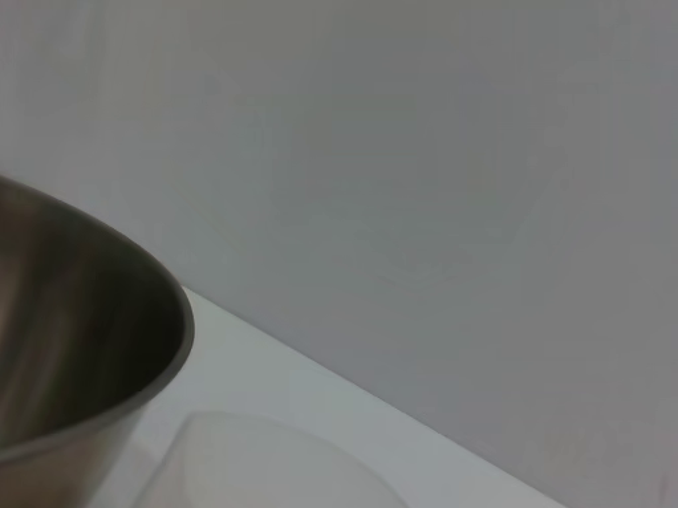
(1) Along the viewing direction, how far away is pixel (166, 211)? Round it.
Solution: ~53 centimetres
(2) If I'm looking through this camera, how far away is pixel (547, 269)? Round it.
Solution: ~40 centimetres
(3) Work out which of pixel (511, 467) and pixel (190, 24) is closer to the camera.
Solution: pixel (511, 467)
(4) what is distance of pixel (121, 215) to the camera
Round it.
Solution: ~55 centimetres
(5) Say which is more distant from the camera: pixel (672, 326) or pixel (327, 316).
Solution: pixel (327, 316)
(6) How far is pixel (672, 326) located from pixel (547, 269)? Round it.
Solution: ~6 centimetres
